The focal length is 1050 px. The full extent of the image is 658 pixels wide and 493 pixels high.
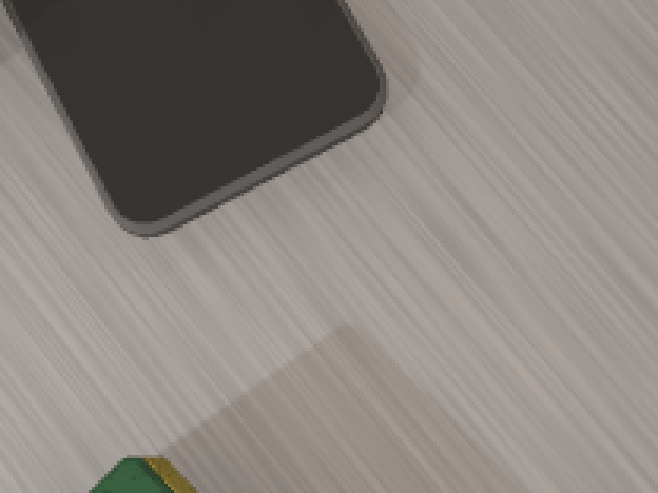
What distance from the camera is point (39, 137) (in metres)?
0.249

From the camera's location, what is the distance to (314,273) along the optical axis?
24.3cm

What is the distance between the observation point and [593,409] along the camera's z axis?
0.238 meters

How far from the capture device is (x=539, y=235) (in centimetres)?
24.6

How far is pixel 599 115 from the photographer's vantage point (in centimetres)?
25.1

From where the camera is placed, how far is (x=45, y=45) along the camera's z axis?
0.245 m
